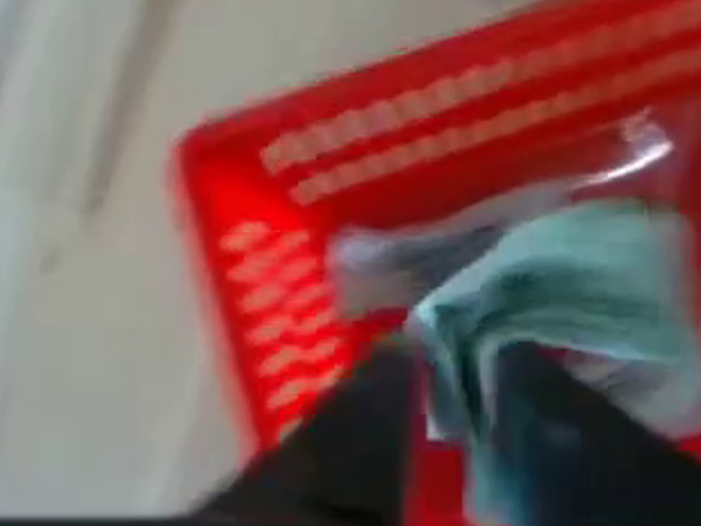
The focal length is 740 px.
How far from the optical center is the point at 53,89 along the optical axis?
22.0cm

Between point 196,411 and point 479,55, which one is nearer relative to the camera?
point 479,55

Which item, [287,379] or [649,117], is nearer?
[287,379]

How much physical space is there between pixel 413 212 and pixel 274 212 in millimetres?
40

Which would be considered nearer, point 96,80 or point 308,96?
point 308,96

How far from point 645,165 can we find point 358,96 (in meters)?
0.085

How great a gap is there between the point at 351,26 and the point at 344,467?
0.541ft

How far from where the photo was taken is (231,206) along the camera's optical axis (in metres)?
0.158

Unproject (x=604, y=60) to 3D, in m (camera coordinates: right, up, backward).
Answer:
(0.057, 0.046, -0.162)

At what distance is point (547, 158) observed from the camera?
0.193 metres

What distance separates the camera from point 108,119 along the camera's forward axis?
0.709 feet

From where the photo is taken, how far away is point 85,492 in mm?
206

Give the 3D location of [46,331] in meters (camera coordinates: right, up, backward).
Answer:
(-0.085, -0.019, -0.212)

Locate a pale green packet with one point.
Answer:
(572, 297)

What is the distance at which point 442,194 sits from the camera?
0.639 ft

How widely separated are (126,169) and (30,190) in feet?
0.096

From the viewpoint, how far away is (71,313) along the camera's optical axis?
212 mm

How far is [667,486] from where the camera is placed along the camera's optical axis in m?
0.063
